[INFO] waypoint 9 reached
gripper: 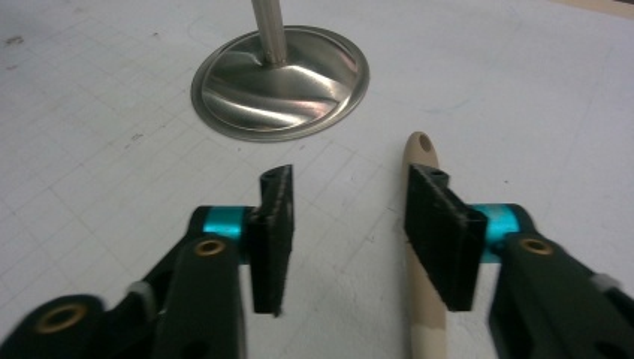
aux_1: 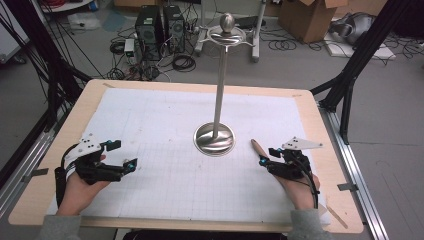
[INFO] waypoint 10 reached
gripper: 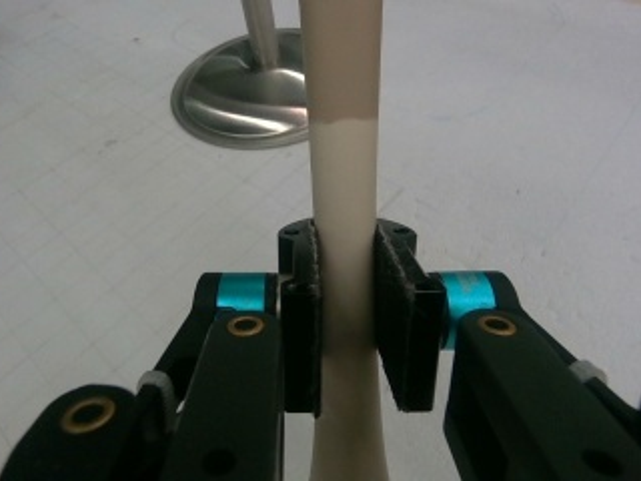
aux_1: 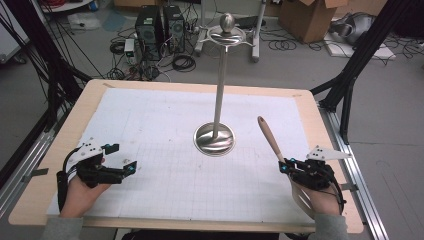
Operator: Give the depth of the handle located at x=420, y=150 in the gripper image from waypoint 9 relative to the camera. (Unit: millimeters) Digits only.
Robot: 195
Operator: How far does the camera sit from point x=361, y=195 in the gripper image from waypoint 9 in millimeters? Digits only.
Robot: 198
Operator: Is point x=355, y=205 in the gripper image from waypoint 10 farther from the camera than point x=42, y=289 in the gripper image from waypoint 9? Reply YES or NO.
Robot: NO.
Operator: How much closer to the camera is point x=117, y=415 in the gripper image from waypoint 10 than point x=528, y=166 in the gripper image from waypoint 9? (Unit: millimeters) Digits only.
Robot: 149
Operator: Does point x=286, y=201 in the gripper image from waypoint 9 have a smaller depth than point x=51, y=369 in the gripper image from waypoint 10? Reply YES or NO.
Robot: YES.
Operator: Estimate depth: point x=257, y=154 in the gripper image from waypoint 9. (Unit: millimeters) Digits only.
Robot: 224
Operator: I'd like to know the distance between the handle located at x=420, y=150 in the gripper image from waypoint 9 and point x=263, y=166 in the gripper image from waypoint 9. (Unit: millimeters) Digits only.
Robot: 100
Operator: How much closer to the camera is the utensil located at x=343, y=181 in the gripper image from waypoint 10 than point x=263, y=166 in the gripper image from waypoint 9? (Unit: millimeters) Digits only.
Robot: 128
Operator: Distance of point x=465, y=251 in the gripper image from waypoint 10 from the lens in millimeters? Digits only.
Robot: 213
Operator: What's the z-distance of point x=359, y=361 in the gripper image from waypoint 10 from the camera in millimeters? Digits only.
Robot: 100
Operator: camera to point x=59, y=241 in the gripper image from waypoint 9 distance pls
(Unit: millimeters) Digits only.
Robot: 196
